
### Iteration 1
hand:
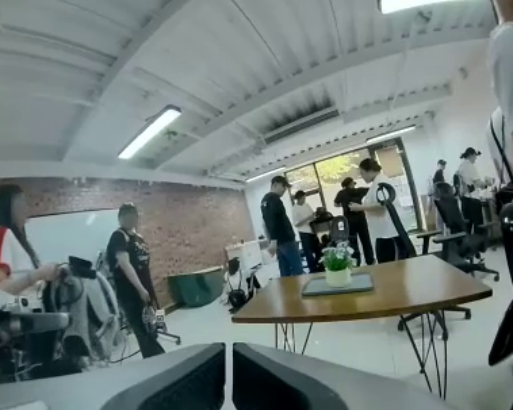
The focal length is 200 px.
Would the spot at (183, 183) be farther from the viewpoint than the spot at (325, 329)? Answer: Yes
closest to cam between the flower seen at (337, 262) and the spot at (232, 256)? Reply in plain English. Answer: Of the two, the flower seen at (337, 262) and the spot at (232, 256), the one nearest the camera is the flower seen at (337, 262).
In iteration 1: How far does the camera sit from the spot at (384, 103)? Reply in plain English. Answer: The camera depth at the spot at (384, 103) is 3.70 m.

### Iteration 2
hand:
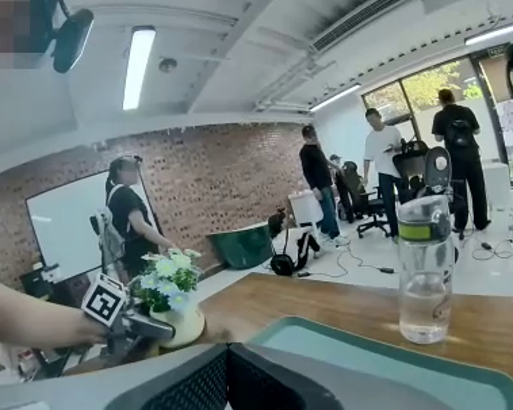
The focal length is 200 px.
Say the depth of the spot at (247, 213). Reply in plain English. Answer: The camera sees the spot at (247, 213) at a depth of 3.75 m.
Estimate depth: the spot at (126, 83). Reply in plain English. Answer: The distance between the lens and the spot at (126, 83) is 1.72 m.
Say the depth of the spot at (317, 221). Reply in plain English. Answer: The picture puts the spot at (317, 221) at a depth of 4.15 m.
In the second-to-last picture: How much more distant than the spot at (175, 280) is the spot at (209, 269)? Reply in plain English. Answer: Subtracting the depth of the spot at (175, 280) from that of the spot at (209, 269) gives 0.56 m.
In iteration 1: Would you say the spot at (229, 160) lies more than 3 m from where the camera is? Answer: Yes
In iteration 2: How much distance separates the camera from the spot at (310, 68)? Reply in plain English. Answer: The distance between the camera and the spot at (310, 68) comes out to 2.98 m.
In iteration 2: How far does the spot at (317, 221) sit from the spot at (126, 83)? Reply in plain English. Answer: The spot at (317, 221) lies at a distance from the spot at (126, 83) of about 3.83 m.
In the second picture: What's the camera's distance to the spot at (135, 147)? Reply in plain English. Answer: Relative to the camera, the spot at (135, 147) sits at a depth of 2.74 m.
